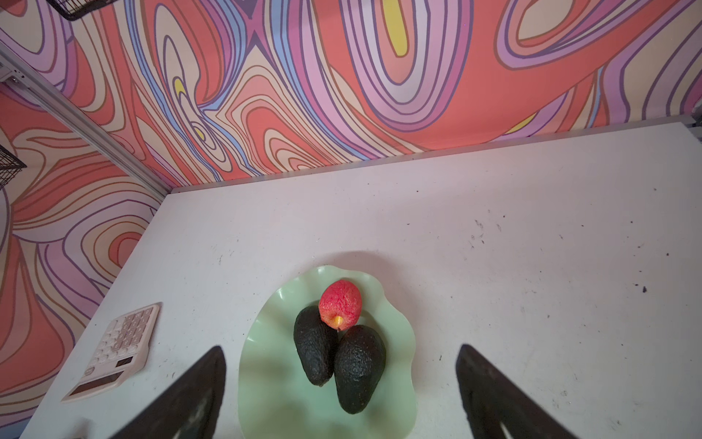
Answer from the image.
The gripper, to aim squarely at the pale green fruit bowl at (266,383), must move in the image down.
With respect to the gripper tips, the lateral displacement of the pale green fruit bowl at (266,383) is 92mm left.
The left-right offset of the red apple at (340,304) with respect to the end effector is 7mm right.
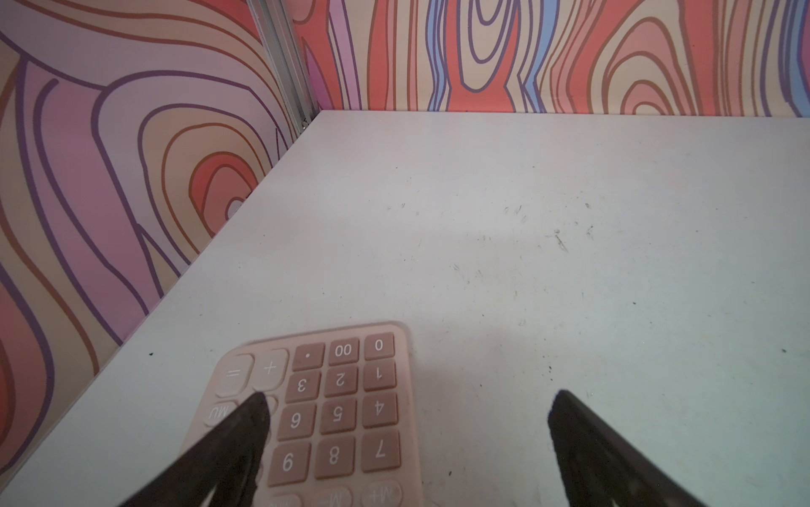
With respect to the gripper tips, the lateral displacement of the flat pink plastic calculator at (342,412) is 32mm left.
